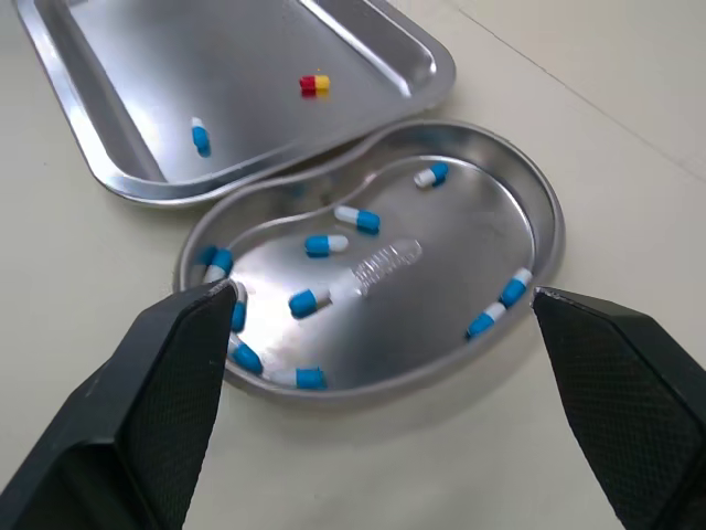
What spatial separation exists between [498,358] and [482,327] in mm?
14

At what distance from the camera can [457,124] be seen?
228mm

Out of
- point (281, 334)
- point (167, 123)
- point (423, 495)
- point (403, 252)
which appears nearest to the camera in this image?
point (423, 495)

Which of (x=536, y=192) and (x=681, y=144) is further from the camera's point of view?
(x=681, y=144)

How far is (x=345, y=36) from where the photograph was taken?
30.0 cm

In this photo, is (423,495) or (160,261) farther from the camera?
(160,261)

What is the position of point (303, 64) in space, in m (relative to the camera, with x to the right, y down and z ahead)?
(-0.034, -0.134, 0.286)

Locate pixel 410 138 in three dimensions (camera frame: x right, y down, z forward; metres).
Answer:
(0.030, -0.068, 0.231)

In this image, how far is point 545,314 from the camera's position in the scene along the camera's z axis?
0.097 meters

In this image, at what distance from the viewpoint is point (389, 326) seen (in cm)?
18.8

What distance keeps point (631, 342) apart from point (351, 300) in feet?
0.438

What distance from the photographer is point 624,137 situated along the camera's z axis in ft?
0.835

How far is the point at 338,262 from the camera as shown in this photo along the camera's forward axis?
20.5cm

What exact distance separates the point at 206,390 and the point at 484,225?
0.567 feet

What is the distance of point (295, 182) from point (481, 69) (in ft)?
0.543

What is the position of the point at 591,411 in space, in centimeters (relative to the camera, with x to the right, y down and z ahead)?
(4.4, 2.7, 7.9)

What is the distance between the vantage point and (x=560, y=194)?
0.227 meters

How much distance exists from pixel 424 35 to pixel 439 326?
0.187 metres

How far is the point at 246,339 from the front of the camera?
0.181 m

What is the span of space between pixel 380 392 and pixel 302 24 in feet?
0.901

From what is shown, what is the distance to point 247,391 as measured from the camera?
0.153 metres

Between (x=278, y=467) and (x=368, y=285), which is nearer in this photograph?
(x=278, y=467)

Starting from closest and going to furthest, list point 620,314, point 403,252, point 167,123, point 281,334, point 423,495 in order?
1. point 620,314
2. point 423,495
3. point 281,334
4. point 403,252
5. point 167,123
